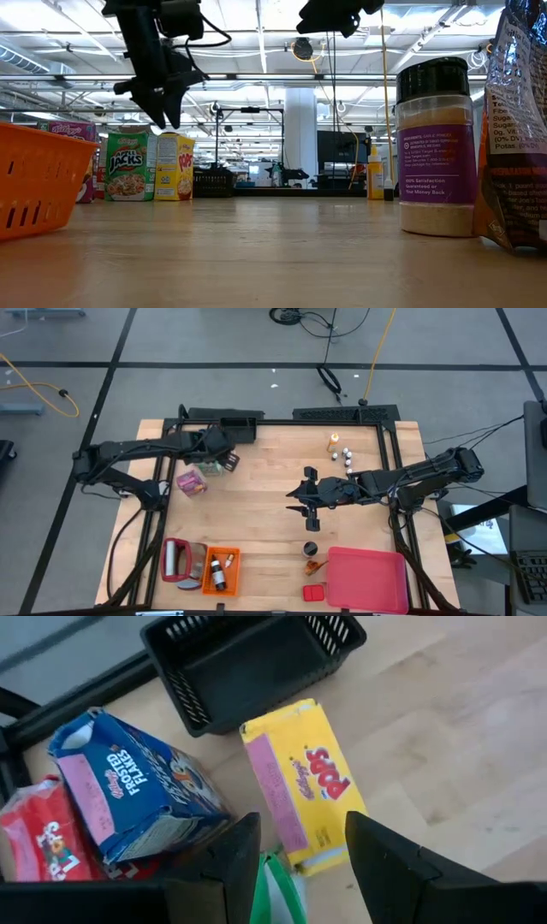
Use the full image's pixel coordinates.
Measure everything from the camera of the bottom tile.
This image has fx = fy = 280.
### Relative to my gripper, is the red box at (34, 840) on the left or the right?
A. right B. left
B

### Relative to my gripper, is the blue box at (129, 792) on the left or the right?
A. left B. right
A

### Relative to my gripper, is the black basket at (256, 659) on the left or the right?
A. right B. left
B

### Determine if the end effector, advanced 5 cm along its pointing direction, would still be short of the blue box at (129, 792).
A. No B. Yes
A

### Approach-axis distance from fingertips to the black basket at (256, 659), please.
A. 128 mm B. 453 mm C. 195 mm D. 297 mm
C

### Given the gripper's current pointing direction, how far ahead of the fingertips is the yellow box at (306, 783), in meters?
0.016 m.

